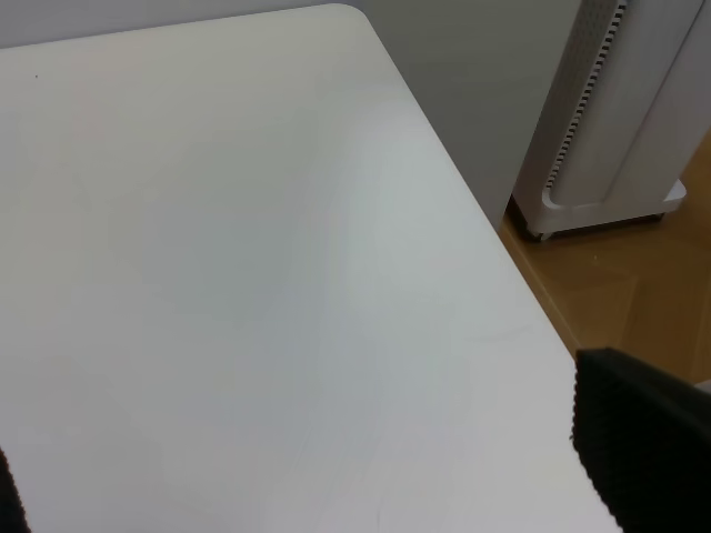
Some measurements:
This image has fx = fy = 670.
Estimate the camera's range to the spot at pixel (26,433). [meters]
0.354
Length of the straight line joining the spot at pixel (677,169) and the spot at pixel (240,401)? [meters]
1.227
How much further from the lens than the spot at pixel (240,401) is the spot at pixel (677,169)? [meters]
0.968
Which of these is closer to the viewer: the spot at pixel (446,438) or the spot at pixel (432,161)?
spot at pixel (446,438)
Could you estimate how far the spot at pixel (206,253) is from the camera? [meters]
0.433
Looking at this photo, what's the depth of the spot at pixel (228,343)? [meters]
0.391
